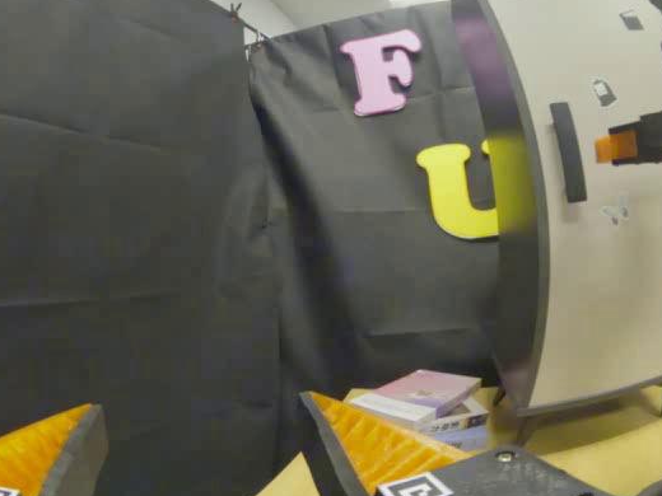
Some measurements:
What's the depth of point (478, 327) in this frame in centimeters? A rough figure will do. Leave out the unit. -> 111
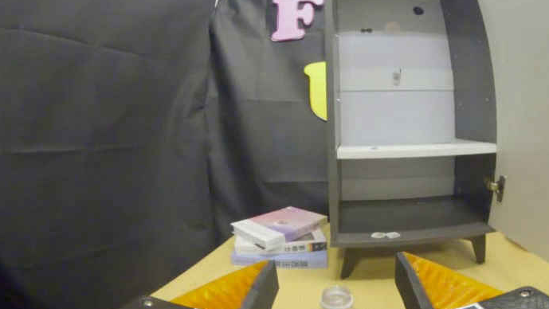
What's the depth of the cabinet at (409, 100) in this frame in centimeters? A rough figure will do. Leave out the unit. -> 65
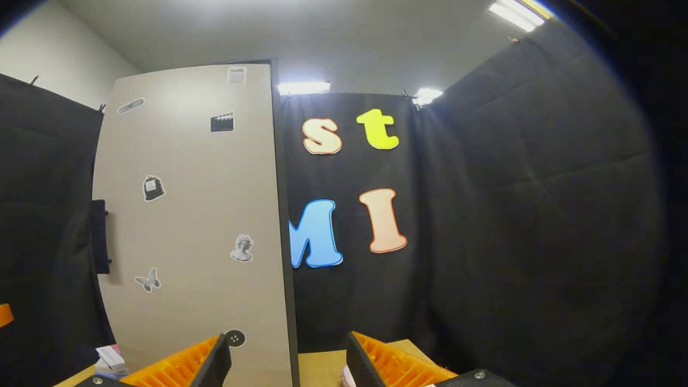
What's the depth of point (342, 348) in this frame in centimeters? A rough figure will do. Leave out the unit. -> 84
